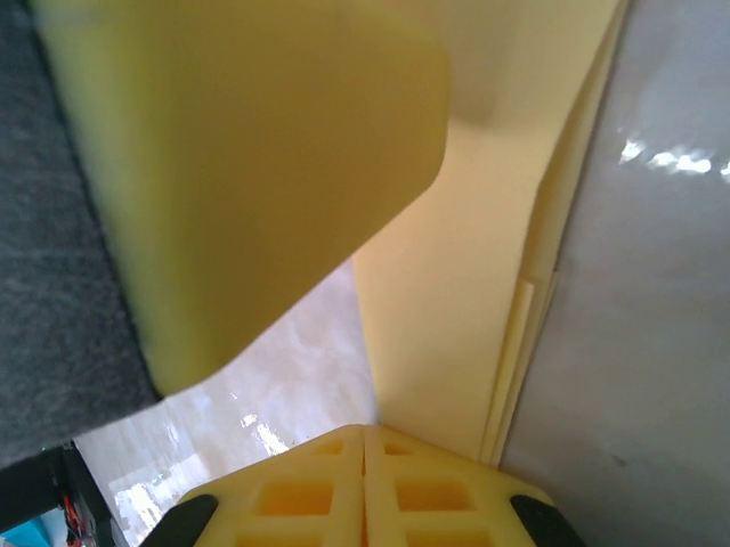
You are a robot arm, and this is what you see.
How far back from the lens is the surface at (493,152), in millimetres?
62mm.
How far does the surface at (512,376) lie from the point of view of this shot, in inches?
2.7in.
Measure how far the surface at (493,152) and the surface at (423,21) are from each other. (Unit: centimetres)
2.2cm.
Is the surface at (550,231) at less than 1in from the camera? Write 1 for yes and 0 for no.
0
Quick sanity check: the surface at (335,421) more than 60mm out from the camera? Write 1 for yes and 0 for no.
1
